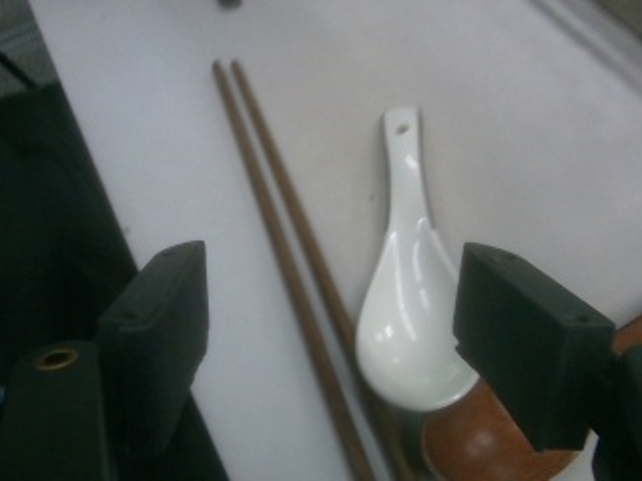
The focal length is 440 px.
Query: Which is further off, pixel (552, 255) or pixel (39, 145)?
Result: pixel (39, 145)
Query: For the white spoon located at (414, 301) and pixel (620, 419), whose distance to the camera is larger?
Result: white spoon located at (414, 301)
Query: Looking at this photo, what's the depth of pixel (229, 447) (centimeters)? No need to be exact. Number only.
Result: 15
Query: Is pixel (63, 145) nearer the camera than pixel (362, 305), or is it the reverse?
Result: pixel (362, 305)
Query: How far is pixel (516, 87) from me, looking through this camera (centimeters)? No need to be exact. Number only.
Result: 22
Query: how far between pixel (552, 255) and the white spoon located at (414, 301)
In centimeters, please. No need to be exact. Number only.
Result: 7
